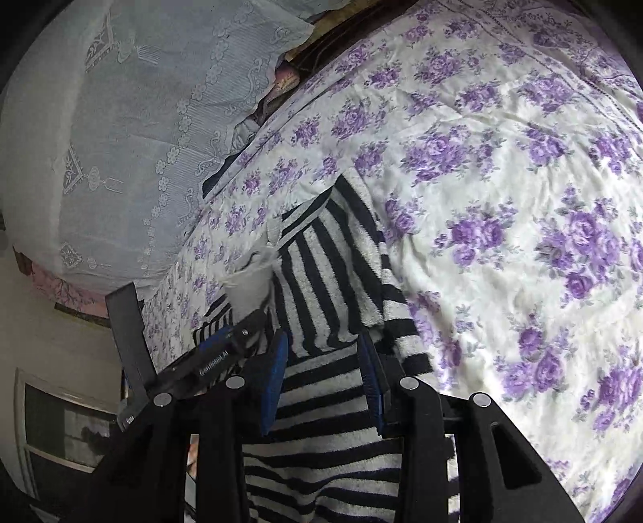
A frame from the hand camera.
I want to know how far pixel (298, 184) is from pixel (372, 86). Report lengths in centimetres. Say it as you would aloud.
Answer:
Nineteen centimetres
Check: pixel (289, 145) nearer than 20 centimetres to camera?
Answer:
No
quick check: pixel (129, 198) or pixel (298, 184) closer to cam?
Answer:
Pixel (298, 184)
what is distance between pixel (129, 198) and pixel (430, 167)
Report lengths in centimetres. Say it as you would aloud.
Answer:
Eighty-six centimetres
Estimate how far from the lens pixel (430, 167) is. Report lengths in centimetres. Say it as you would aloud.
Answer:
Nineteen centimetres
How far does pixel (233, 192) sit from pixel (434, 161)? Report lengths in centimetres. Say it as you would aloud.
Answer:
Forty-three centimetres
